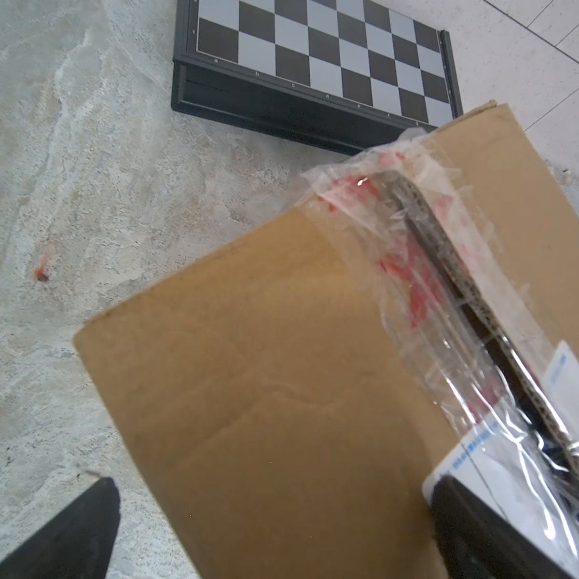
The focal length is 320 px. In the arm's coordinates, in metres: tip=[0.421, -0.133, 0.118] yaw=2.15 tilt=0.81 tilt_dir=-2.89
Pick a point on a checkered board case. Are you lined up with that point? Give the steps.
Checkered board case: at (322, 65)
Going straight down, the gripper lands at: (270, 496)
Offset right in the image ≈ 0.066 m
Offset up in the image ≈ 0.260 m
Image right, in the arm's axes = (cos(yaw), sin(yaw)) = (cos(2.15), sin(2.15)) = (-0.547, 0.837)
Image up, in the arm's axes = (-sin(yaw), cos(yaw)) = (-0.837, -0.547)
Move = offset right · image right + offset up · image up = 0.066 · (-0.547, 0.837) + 0.260 · (-0.837, -0.547) = (-0.254, -0.087) m
Goal = tip + move = (0.421, -0.133) + (-0.254, -0.087) = (0.167, -0.220) m
Distance to move = √((-0.254)² + (-0.087)²) = 0.268 m
Lined up (within 0.02 m)? 0.268 ≥ 0.02, so no
